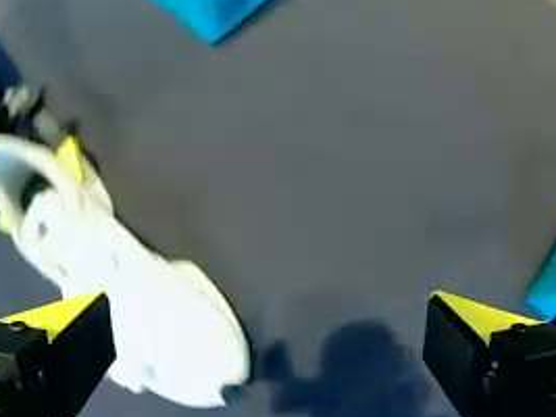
[request] Tell me the distance between the surface at (282,353) and the shoe @ (115,276). (Unit: centimeters)
[reply] Around 15.6 cm.
[request] Find the depth of the shoe @ (115,276). (Unit: centimeters)
[reply] 31.0 cm, roughly.
[request] How far is the surface at (282,353) from me, looking through this camera, in centimeters?
[reply] I'd estimate 37.0 cm.
[request] Let me know the depth of the surface at (159,332). (Unit: centimeters)
[reply] Close to 31.3 cm.
[request] How far is the surface at (213,368) from me, looking through this camera, in centimeters?
[reply] Roughly 31.8 cm from the viewpoint.
[request] Is it the case that the surface at (492,370) is closer to the camera than the surface at (238,368)?
[reply] yes
